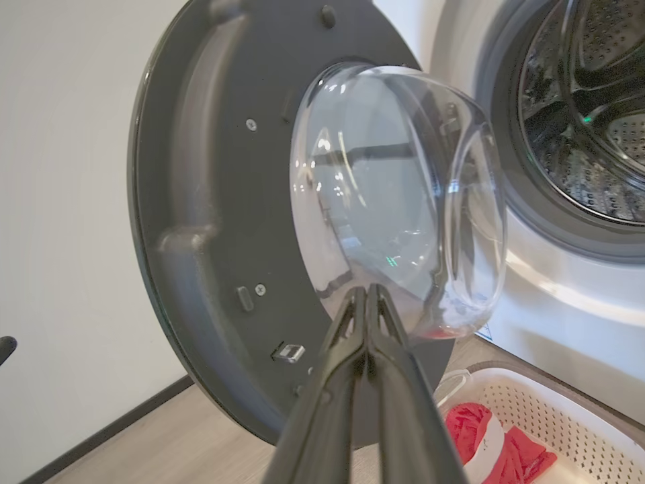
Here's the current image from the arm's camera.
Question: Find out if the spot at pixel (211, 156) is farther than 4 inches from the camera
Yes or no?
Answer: yes

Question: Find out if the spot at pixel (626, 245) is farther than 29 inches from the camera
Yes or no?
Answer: no

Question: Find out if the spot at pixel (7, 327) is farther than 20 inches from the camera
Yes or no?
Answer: yes

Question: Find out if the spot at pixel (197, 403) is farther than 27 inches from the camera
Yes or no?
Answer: yes

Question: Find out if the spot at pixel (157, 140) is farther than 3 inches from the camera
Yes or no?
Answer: yes

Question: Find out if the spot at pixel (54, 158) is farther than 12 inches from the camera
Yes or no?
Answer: yes

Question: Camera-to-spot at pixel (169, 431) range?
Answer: 36.7 inches

